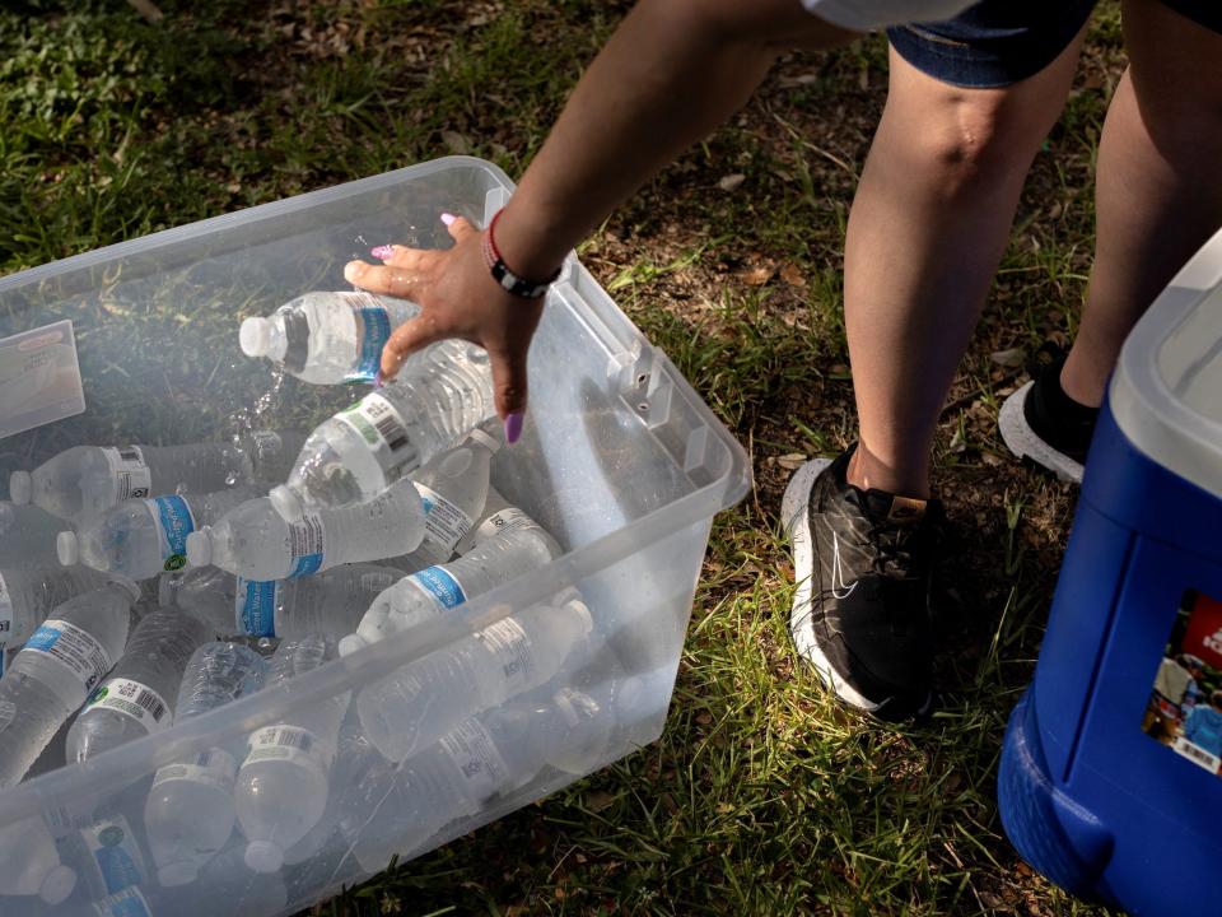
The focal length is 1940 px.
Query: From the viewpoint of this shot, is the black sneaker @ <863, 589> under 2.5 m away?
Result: yes
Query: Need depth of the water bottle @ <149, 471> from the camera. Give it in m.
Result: It's about 1.40 m away.
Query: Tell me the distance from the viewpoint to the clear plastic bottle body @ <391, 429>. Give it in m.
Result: Its depth is about 1.30 m.
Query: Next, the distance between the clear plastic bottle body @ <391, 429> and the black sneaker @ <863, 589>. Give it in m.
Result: Estimated: 0.37 m.
